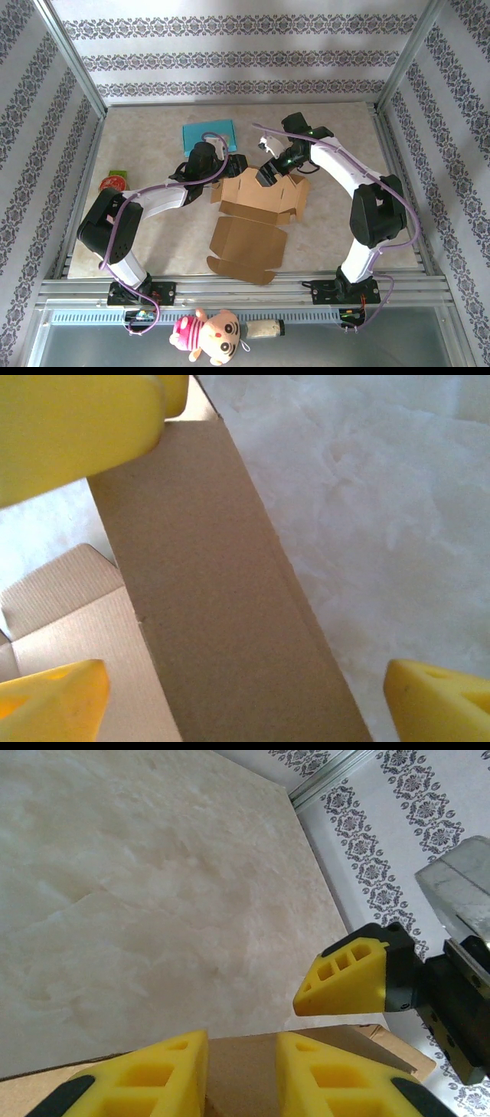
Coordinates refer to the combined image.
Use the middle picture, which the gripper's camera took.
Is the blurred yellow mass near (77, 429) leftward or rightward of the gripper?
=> Pretty sure it's left.
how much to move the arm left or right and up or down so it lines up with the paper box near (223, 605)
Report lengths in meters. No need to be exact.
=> Shift it 0.01 m left and 0.03 m up.
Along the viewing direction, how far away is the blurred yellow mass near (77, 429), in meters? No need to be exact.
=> I'd say 0.06 m.
